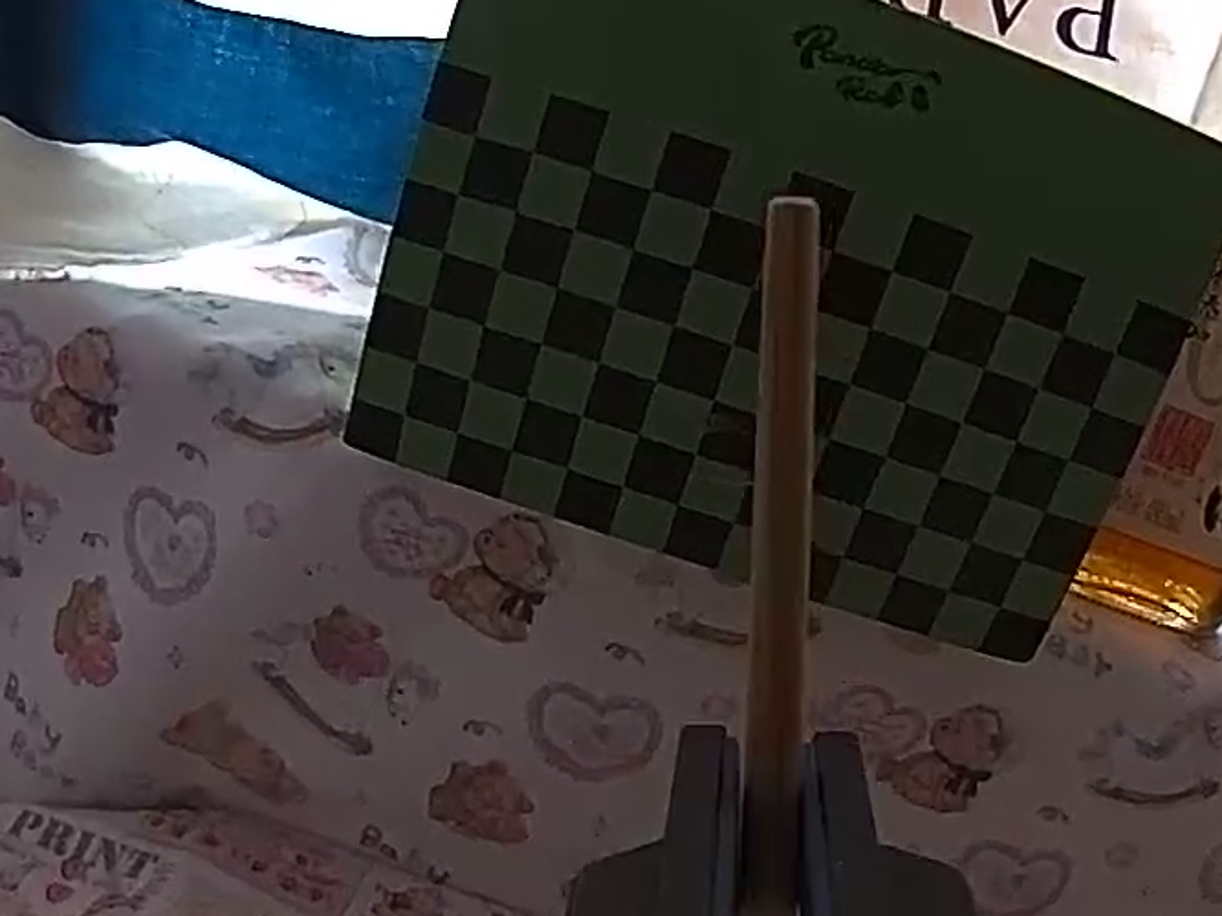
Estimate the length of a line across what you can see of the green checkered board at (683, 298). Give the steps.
Actual span ≈ 17.1 cm
Edge pixels: (394, 222), (1145, 420)
Span in the image = √((1145 - 394)² + (420 - 222)²) = 777 px
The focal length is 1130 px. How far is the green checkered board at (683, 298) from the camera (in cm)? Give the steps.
Distance = focal length · actual span / span in the image = 1130 · 17.1 / 777 = 24.9 cm
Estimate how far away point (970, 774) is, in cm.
30.1
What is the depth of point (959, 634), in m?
0.26
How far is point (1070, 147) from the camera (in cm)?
21.9
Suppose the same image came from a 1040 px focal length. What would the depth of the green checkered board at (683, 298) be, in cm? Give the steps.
Distance = focal length · actual span / span in the image = 1040 · 17.1 / 777 = 22.9 cm
